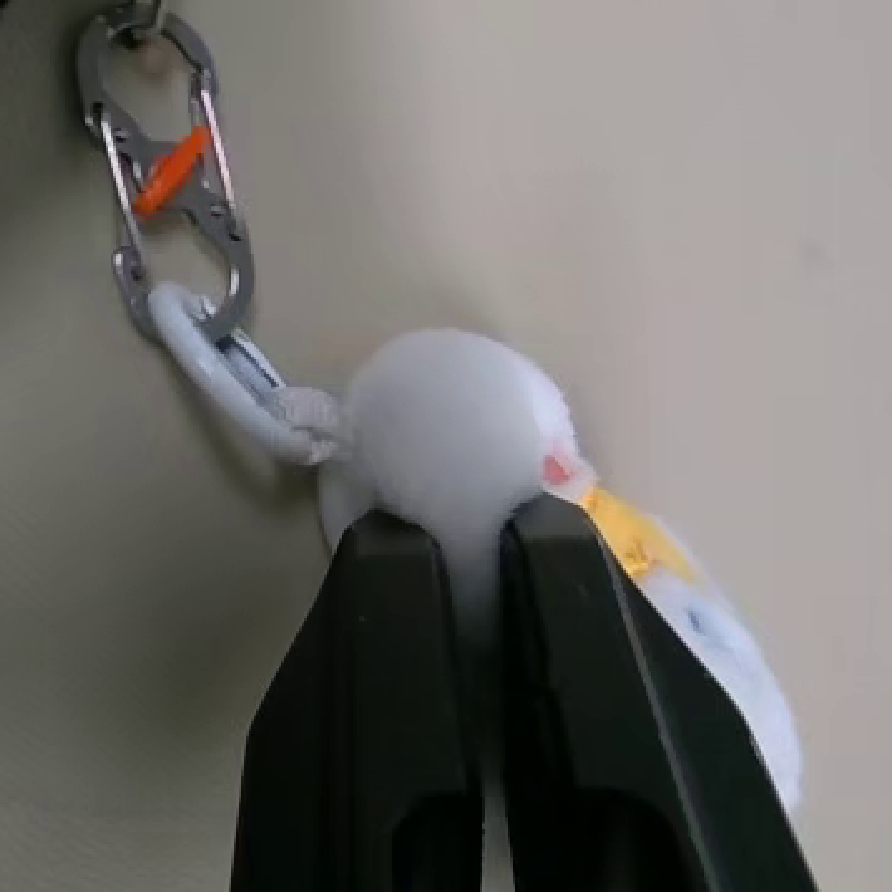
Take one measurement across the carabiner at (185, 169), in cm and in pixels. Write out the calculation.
Physical span ~ 1.2 cm
Opposite edges: (113, 184), (226, 161)
Span in pixels = sqrt((226 - 113)**2 + (184 - 161)**2) = 115 px
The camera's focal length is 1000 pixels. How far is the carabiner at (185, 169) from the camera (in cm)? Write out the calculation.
Depth = focal length * physical span / span in pixels = 1000 * 1.2 / 115 = 10.4 cm
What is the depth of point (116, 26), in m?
0.099
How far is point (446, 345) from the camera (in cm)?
10.0
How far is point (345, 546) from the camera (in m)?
0.081
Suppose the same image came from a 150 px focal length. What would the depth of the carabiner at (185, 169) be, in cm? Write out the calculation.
Depth = focal length * physical span / span in pixels = 150 * 1.2 / 115 = 1.6 cm
